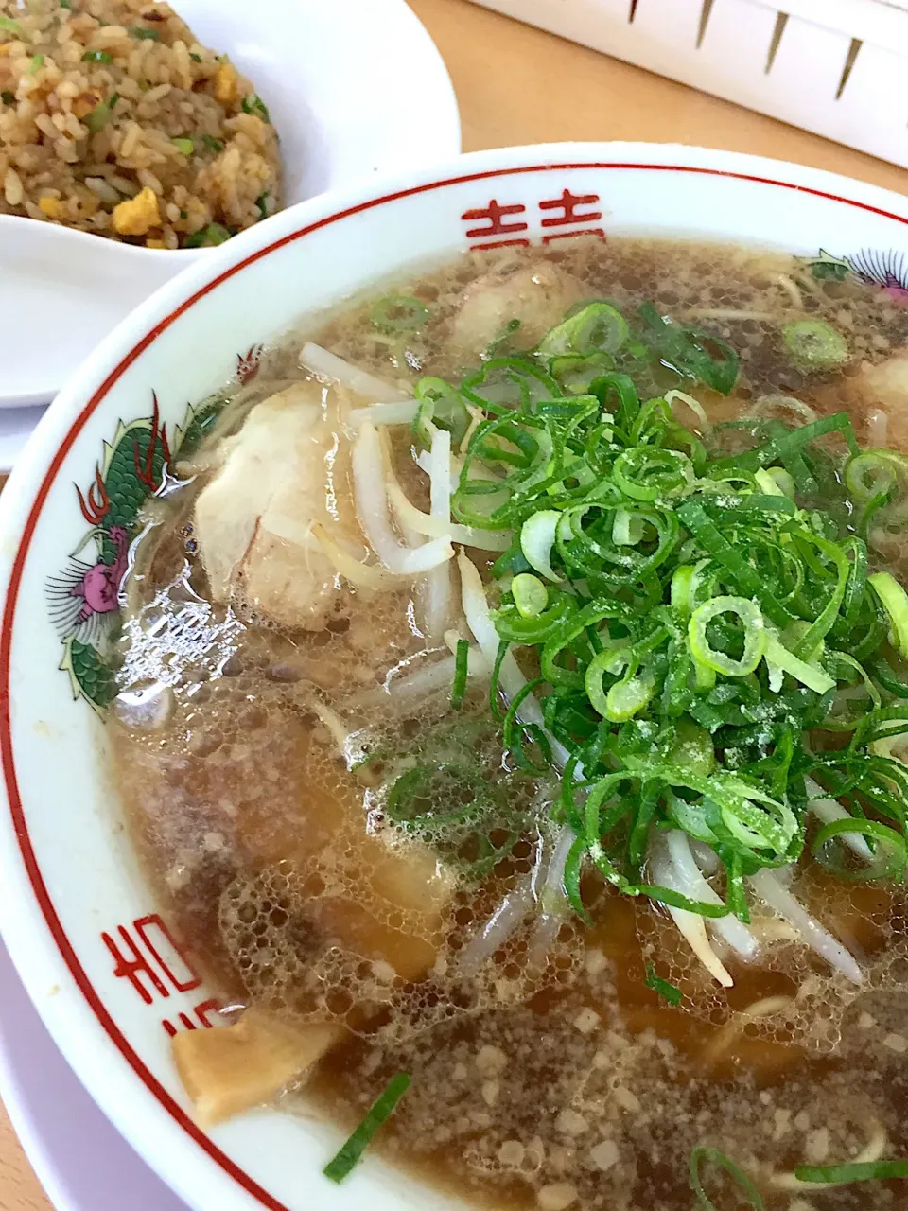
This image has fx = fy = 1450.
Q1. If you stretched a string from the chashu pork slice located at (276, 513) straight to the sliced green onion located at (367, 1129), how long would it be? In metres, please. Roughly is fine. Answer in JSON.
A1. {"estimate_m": 0.12}

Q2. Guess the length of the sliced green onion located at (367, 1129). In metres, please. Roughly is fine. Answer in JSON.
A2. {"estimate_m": 0.02}

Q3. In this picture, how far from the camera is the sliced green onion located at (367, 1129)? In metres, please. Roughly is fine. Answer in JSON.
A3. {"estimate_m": 0.24}

